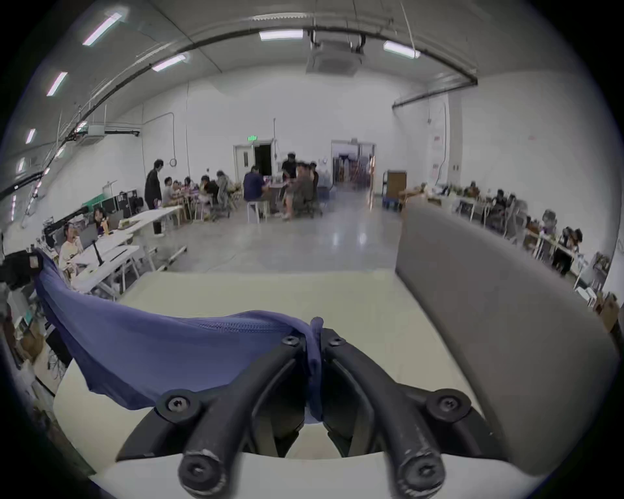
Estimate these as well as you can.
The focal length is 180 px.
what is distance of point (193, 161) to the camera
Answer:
approximately 555 cm
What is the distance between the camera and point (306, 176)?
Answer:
approximately 391 cm
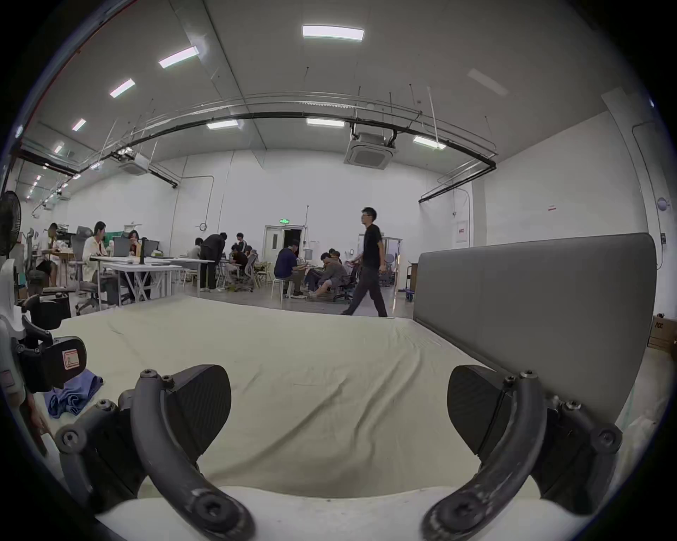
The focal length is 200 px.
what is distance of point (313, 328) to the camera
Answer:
approximately 109 cm
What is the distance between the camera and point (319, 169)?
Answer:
approximately 709 cm
